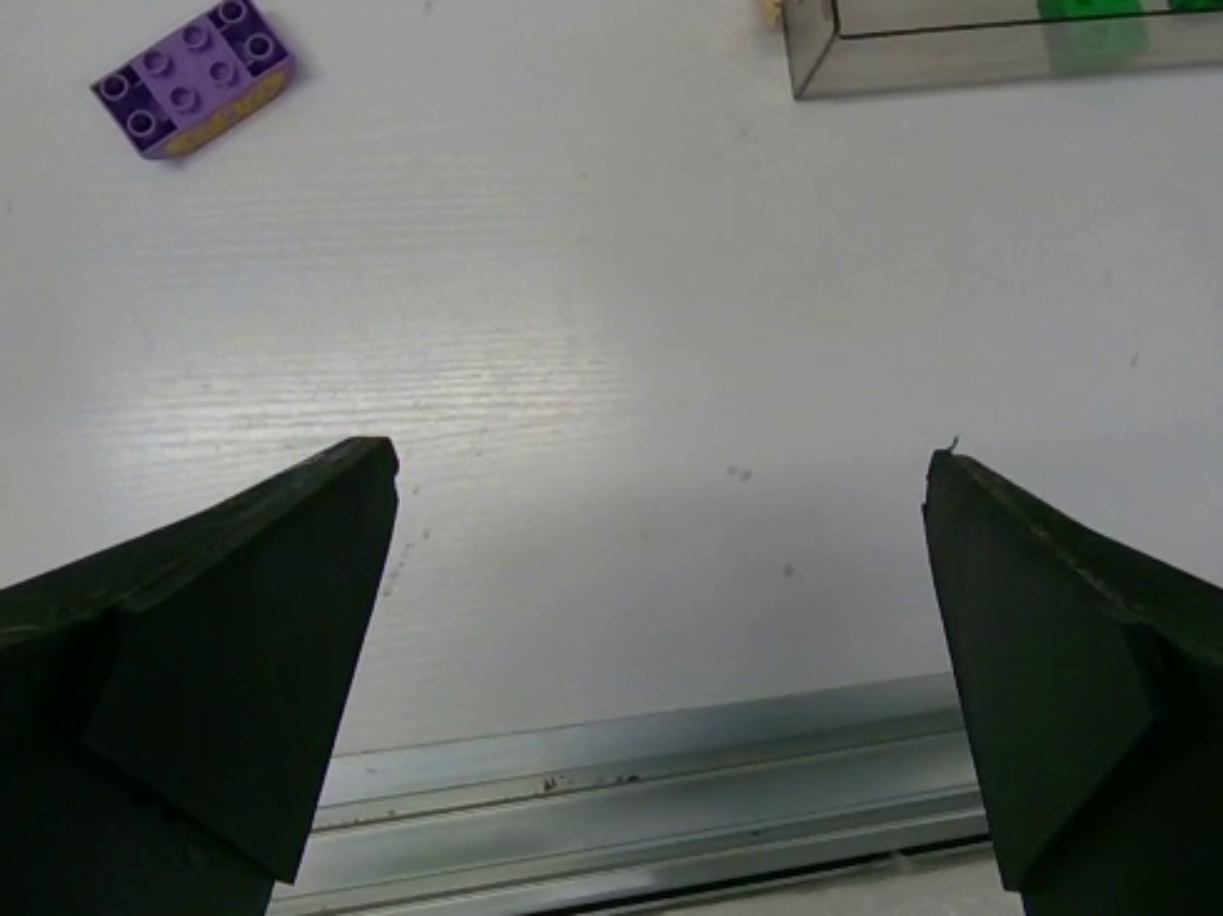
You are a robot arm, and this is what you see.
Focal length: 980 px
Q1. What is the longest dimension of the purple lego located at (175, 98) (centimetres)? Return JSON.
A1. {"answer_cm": 6.0}

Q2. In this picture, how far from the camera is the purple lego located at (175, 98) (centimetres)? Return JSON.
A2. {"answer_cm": 33.8}

